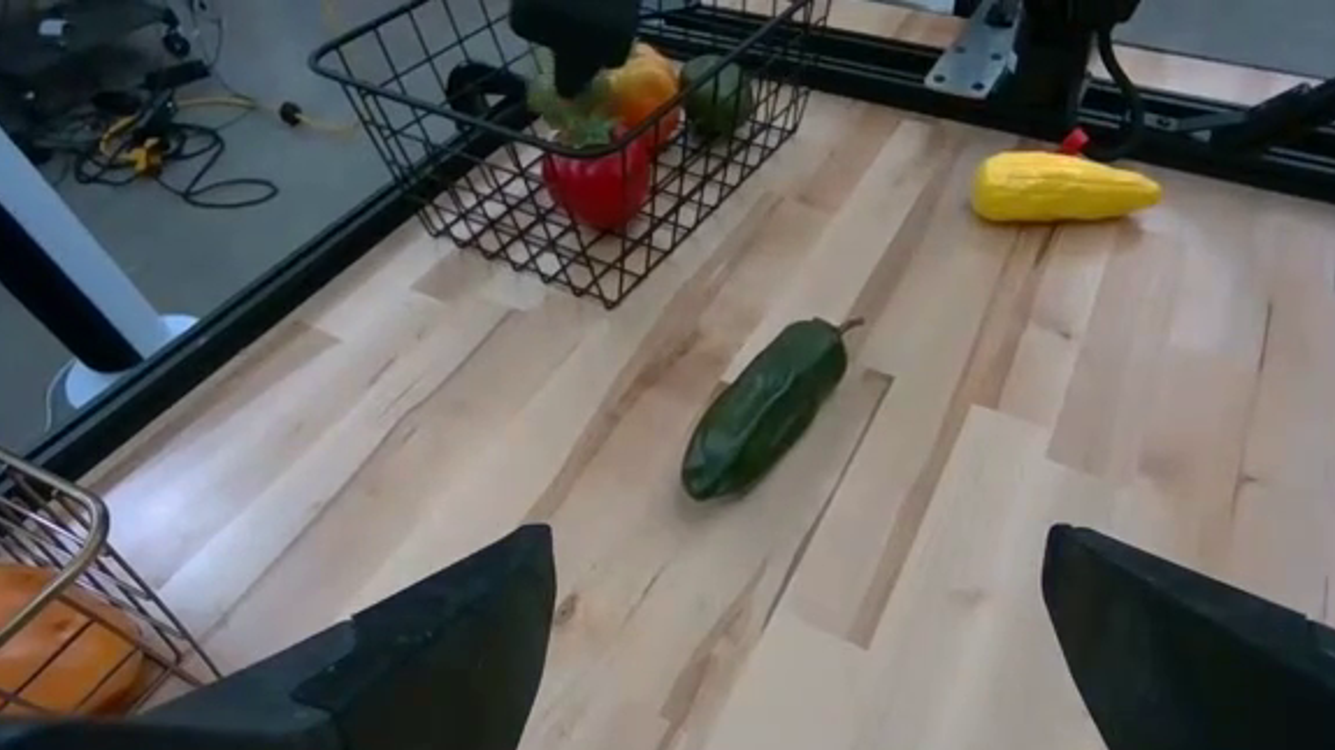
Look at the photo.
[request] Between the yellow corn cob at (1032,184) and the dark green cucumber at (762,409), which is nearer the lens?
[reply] the dark green cucumber
